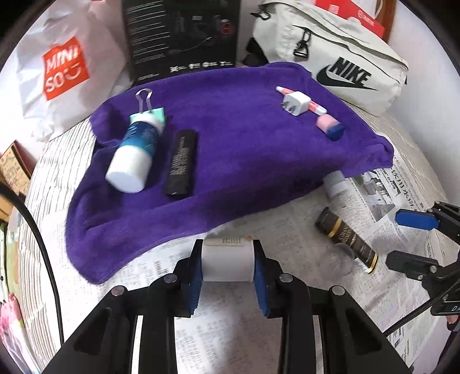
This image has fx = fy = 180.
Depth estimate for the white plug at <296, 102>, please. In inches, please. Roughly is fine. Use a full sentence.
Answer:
In this image, the depth of the white plug at <296, 102> is roughly 8 in.
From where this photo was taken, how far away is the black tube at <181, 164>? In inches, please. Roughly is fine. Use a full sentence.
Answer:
The black tube at <181, 164> lies at roughly 6 in from the camera.
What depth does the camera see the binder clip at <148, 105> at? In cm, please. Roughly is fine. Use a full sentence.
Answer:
In this image, the depth of the binder clip at <148, 105> is roughly 17 cm.
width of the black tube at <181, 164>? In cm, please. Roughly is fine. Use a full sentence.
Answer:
A gripper closing on the black tube at <181, 164> needs an opening of about 2 cm.
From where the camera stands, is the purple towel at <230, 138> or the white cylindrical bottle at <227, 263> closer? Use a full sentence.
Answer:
Comparing the purple towel at <230, 138> with the white cylindrical bottle at <227, 263>, the nearer to the camera is the white cylindrical bottle.
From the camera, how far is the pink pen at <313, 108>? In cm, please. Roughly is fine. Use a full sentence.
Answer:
Relative to the camera, the pink pen at <313, 108> sits at a depth of 21 cm.
